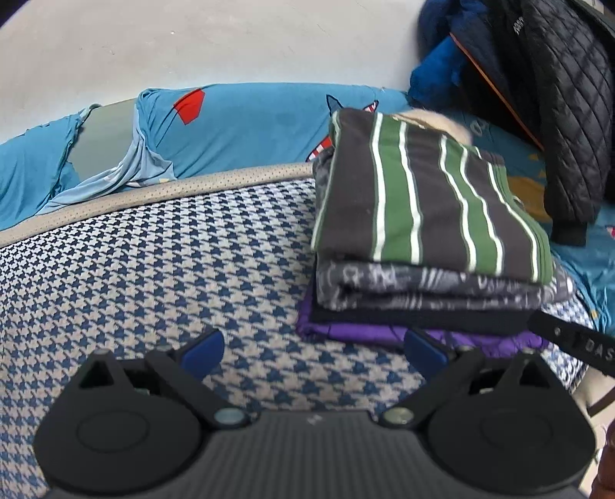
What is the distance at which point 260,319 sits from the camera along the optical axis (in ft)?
0.925

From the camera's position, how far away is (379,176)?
0.785ft

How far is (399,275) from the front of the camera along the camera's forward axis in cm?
20.8

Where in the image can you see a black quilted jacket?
(569,116)

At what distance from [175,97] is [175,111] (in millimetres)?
28

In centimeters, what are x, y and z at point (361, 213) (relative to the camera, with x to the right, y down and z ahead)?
(3.7, -4.0, 21.8)

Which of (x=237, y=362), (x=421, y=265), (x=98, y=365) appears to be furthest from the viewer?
(x=237, y=362)

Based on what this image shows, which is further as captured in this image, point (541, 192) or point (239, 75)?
point (239, 75)

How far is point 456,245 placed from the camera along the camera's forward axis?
0.681 ft

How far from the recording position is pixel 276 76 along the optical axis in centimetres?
48.7

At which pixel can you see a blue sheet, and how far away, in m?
(249,127), 0.457 m

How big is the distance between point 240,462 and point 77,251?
0.421m

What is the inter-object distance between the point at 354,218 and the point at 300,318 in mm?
107

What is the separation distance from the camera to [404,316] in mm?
239

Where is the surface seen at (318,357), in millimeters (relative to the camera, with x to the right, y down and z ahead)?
(4, 86, 255)

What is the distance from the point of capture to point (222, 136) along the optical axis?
0.445m

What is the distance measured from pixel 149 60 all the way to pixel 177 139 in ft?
0.609

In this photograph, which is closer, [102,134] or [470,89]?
[102,134]

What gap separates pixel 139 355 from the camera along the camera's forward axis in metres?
0.233
